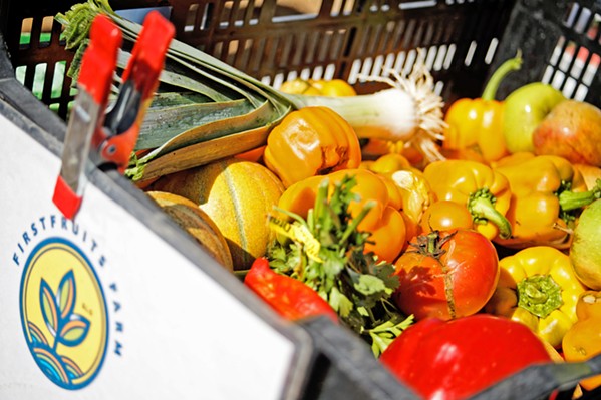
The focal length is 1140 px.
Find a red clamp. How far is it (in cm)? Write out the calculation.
Location: (94, 103)
Edge pixels: (64, 214), (151, 11)
Size in pixels = sqrt((151 - 64)**2 + (214 - 11)**2) = 221 px
Real size ~ 13.6 cm
Depth = focal length * real size / size in pixels = 1140 * 13.6 / 221 = 70.2 cm
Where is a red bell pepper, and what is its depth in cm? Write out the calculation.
Location: (286, 293)
Edge pixels: (248, 272), (337, 322)
Size in pixels = sqrt((337 - 248)**2 + (322 - 272)**2) = 102 px
Real size ~ 7.4 cm
Depth = focal length * real size / size in pixels = 1140 * 7.4 / 102 = 82.7 cm
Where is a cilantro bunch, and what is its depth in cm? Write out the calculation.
Location: (341, 264)
Edge pixels: (285, 210), (391, 340)
Size in pixels = sqrt((391 - 285)**2 + (340 - 210)**2) = 168 px
Real size ~ 12.5 cm
Depth = focal length * real size / size in pixels = 1140 * 12.5 / 168 = 84.8 cm
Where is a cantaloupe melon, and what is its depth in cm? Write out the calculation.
Location: (232, 202)
Edge pixels: (191, 168), (271, 236)
Size in pixels = sqrt((271 - 191)**2 + (236 - 168)**2) = 105 px
Real size ~ 9.0 cm
Depth = focal length * real size / size in pixels = 1140 * 9.0 / 105 = 97.7 cm
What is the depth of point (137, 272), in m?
0.702
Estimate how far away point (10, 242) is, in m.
0.784
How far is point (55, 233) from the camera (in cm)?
74.6
